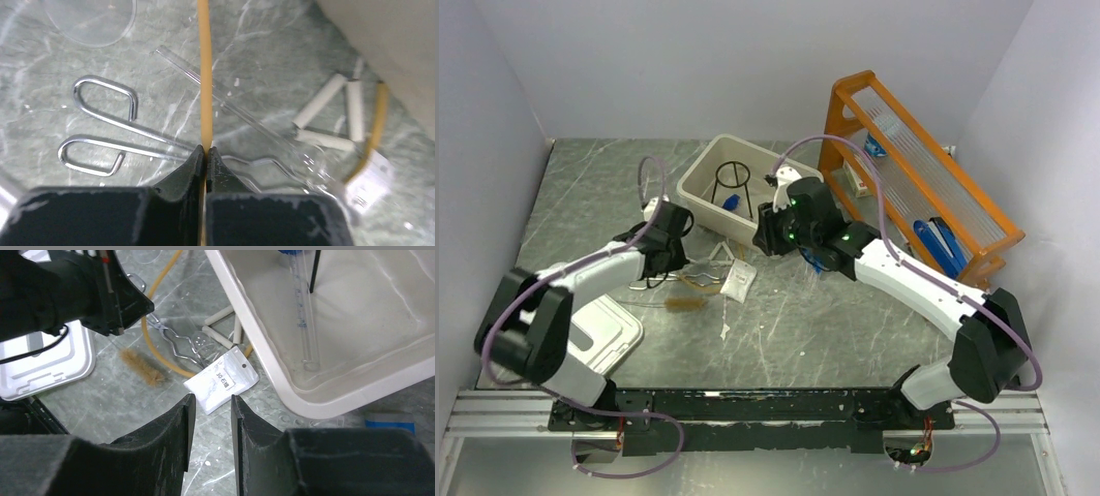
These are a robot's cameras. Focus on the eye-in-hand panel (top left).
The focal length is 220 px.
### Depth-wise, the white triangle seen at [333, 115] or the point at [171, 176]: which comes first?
the point at [171, 176]

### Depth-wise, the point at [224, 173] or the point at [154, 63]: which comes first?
the point at [224, 173]

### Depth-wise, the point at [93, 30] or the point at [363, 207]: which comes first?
the point at [93, 30]

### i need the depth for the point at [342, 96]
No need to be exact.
about 19cm

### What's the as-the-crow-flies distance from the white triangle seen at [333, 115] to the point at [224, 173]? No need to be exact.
about 14cm

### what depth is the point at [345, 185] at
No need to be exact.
about 21cm

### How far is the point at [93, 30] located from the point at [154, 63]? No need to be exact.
about 5cm

